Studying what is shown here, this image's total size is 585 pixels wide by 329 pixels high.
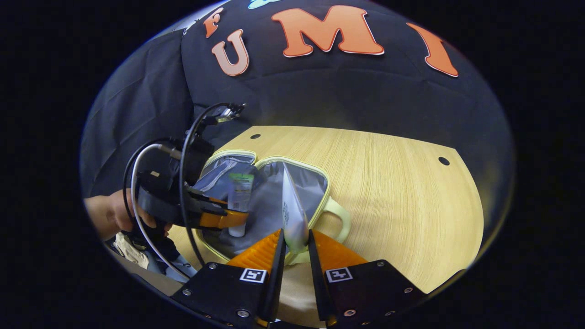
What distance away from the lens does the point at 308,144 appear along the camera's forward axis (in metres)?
0.550

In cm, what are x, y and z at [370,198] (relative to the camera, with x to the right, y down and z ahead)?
(18.3, 7.9, 30.9)

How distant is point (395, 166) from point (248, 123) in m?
0.776

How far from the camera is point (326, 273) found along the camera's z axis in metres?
0.063

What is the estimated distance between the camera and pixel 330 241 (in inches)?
4.39

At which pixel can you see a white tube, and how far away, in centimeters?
(292,214), 10.9 centimeters

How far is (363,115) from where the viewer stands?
48.4cm

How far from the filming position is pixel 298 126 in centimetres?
69.3

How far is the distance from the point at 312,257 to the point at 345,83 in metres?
0.551

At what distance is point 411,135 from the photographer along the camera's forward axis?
42.7cm

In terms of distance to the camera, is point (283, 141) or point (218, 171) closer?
point (218, 171)

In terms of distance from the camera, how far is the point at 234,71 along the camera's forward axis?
0.536m

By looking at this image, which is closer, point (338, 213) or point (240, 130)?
point (338, 213)

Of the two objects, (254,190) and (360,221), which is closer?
(360,221)

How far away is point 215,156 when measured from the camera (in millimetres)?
451

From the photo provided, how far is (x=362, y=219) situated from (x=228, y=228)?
289 millimetres

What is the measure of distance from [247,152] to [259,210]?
0.678 ft

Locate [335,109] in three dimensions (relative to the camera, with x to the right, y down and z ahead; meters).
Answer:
(0.164, -0.264, 0.524)
